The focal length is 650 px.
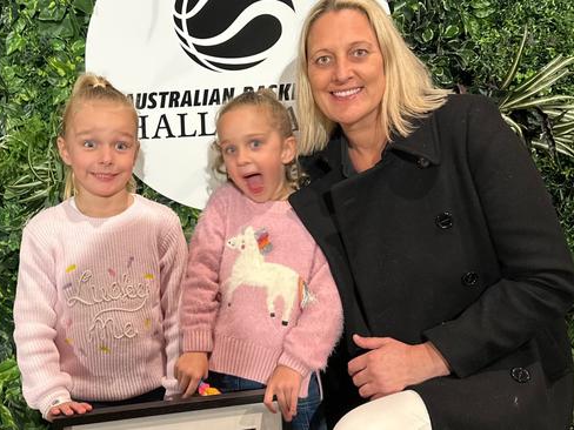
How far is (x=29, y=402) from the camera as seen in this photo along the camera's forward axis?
1.46 m

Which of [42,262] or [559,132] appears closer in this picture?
[42,262]

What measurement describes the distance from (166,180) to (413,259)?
822 millimetres

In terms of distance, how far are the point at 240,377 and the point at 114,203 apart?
1.71 ft

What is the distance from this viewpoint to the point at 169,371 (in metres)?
1.61

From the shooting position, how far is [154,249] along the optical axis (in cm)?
161

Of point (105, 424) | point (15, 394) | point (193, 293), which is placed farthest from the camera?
point (15, 394)

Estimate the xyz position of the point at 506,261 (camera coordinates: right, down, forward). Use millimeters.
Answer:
(471, 100, 1428)

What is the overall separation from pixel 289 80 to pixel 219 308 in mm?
727

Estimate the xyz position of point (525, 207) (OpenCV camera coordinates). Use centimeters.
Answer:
(50, -2, 138)

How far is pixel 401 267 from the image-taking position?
4.93 feet

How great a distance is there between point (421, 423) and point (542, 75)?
111 centimetres

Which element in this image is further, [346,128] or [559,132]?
[559,132]

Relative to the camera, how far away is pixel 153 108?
6.42 feet

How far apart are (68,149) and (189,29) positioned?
2.05ft

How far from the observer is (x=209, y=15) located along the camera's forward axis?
6.45 feet

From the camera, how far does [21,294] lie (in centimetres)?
150

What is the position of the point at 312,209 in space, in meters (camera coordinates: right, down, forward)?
(0.06, -0.01, 1.61)

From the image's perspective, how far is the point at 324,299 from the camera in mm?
1549

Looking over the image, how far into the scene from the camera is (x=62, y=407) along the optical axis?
4.63 feet

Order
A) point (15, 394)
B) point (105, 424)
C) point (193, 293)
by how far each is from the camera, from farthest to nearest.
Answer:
point (15, 394) > point (193, 293) > point (105, 424)

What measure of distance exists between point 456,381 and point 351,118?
64 cm

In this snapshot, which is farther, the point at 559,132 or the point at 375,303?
the point at 559,132
